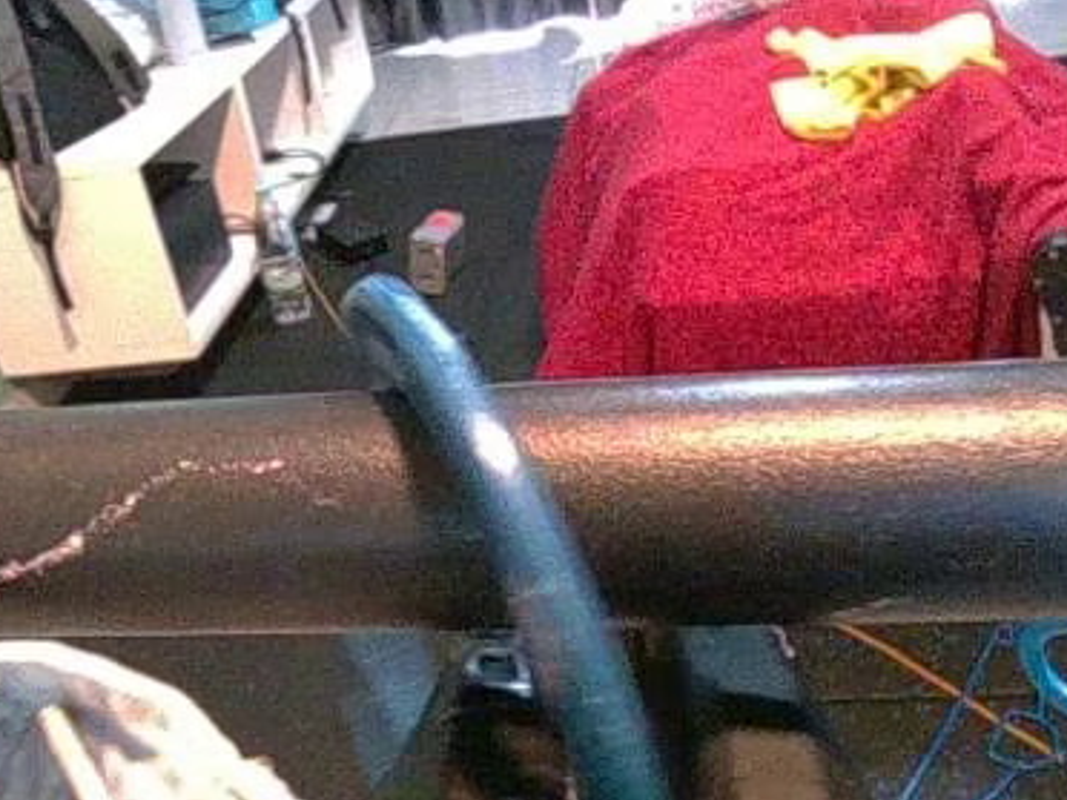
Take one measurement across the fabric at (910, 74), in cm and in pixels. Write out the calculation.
Physical span ≈ 22.8 cm
Edge pixels: (771, 87), (1003, 67)
Apparent span = √((1003 - 771)² + (87 - 67)²) = 233 px
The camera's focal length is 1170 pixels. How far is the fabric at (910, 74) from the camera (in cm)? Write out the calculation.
Distance = focal length × physical span / apparent span = 1170 × 22.8 / 233 = 114.5 cm
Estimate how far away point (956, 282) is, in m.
1.077
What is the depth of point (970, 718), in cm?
111.7
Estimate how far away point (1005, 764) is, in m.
1.072
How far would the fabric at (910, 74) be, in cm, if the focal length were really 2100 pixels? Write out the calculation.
Distance = focal length × physical span / apparent span = 2100 × 22.8 / 233 = 205.5 cm
